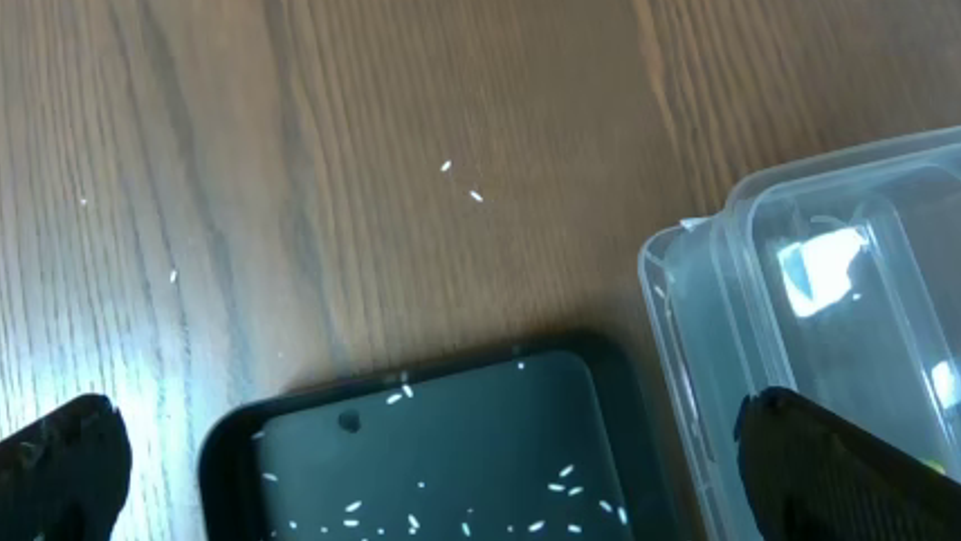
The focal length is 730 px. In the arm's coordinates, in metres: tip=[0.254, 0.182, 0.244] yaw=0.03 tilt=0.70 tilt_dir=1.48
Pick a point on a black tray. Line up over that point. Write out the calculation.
Black tray: at (385, 474)
Spot straight below the gripper: (369, 375)
Error right in the image ≈ 0.008 m
Error up in the image ≈ -0.043 m
Image right, in the arm's axes = (cos(yaw), sin(yaw)) = (cos(0.03), sin(0.03)) = (1.000, 0.030)
Image up, in the arm's axes = (-sin(yaw), cos(yaw)) = (-0.030, 1.000)
Move = error right × image right + error up × image up = 0.008 × (1.000, 0.030) + (-0.043) × (-0.030, 1.000) = (0.009, -0.043) m
New position = tip + move = (0.254, 0.182) + (0.009, -0.043) = (0.263, 0.139) m
Length of the move = √(0.009² + (-0.043)²) = 0.044 m
Lined up already (within 0.02 m)? 0.044 ≥ 0.02, so no
